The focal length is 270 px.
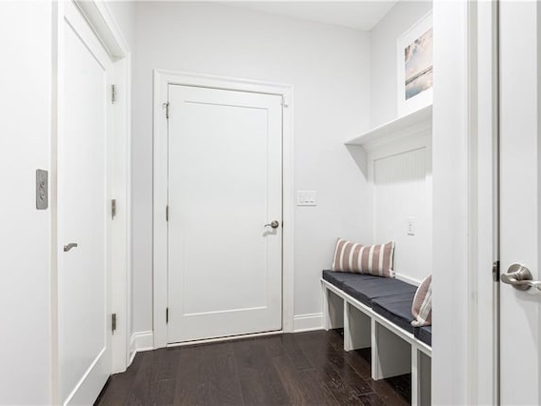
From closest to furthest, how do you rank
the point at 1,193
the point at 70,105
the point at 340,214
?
the point at 1,193 → the point at 70,105 → the point at 340,214

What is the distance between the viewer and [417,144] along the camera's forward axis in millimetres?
2031

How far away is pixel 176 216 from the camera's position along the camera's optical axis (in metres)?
2.14

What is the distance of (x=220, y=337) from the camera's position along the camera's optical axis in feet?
7.30

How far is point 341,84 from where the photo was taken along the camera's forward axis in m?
2.56

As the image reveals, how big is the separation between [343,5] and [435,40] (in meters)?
1.62

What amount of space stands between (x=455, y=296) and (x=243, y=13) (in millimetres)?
2524

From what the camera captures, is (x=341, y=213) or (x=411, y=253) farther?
(x=341, y=213)

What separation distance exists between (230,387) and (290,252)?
43.0 inches

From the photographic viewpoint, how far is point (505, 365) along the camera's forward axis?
2.73 feet

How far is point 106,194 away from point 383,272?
6.97ft

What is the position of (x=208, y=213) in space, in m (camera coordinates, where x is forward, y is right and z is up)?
(2.21, -0.52, -0.09)

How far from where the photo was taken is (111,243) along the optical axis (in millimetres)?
1737

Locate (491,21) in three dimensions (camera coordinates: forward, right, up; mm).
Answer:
(849, 686, 563)

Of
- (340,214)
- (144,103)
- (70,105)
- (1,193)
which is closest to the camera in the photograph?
(1,193)

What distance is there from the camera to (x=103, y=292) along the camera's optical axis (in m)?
1.61

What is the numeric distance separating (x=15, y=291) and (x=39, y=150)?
17.3 inches

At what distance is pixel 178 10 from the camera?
84.3 inches

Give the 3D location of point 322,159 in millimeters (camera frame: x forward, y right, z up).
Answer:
(2500, 477, 401)

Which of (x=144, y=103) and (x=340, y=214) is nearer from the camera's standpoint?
(x=144, y=103)

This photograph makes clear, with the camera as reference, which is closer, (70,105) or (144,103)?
(70,105)

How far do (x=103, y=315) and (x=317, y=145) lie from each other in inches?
82.0

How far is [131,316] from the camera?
1.99 m
